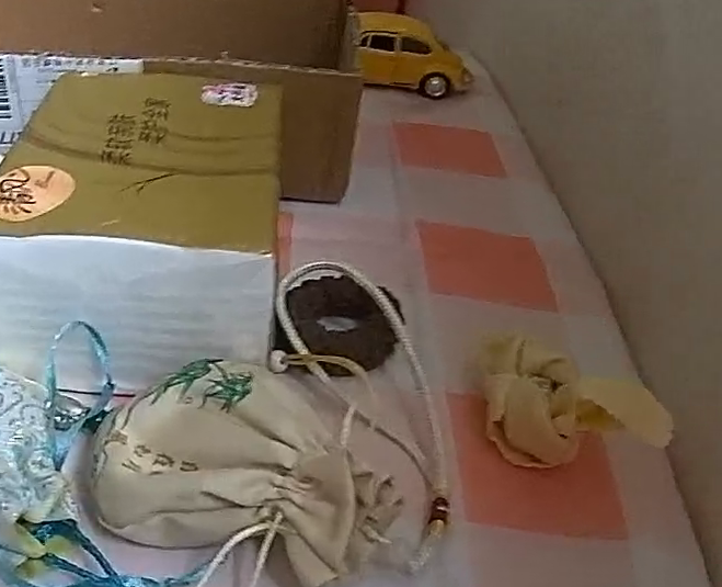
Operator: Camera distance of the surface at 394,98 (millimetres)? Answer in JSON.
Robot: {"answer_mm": 495}
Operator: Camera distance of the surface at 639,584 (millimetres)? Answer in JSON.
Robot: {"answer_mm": 223}
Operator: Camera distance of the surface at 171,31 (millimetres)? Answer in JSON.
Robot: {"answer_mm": 441}
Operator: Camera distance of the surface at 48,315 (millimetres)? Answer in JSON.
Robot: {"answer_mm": 231}
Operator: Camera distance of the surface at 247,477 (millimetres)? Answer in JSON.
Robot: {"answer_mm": 198}
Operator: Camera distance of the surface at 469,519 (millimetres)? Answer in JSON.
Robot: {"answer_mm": 232}
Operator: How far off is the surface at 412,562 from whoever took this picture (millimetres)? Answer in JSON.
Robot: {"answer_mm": 214}
